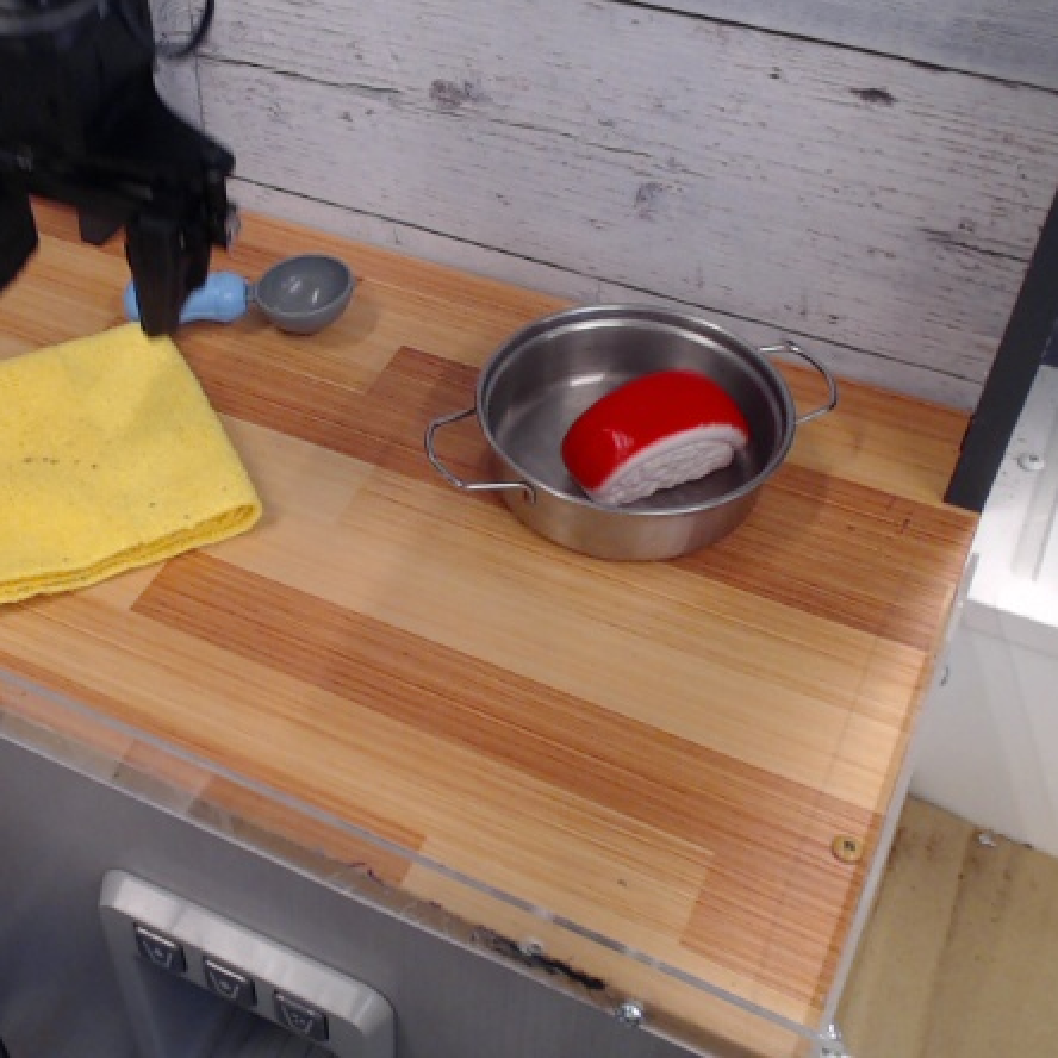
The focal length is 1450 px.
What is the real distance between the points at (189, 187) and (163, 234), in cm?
1.5
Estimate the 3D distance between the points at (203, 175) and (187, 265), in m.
0.03
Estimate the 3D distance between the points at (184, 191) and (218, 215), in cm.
1.1
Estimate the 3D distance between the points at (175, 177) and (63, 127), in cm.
3.1
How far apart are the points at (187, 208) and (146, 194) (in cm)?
1.6
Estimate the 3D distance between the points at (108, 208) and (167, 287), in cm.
2.7
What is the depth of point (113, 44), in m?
0.38
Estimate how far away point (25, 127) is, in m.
0.38
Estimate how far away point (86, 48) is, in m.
0.37
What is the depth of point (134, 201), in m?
0.40
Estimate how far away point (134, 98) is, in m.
0.40
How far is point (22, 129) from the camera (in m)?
0.38
